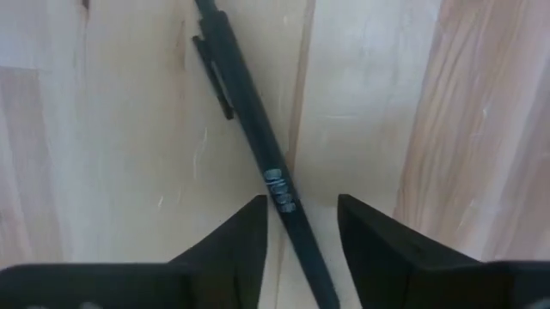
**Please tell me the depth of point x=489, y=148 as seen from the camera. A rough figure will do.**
11 centimeters

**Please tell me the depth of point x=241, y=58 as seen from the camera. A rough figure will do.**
9 centimeters

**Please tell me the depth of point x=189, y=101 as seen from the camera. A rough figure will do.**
10 centimeters

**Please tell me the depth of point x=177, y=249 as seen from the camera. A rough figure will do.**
12 centimeters

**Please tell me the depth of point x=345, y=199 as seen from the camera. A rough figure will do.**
10 centimeters

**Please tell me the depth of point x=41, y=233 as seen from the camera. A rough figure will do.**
11 centimeters

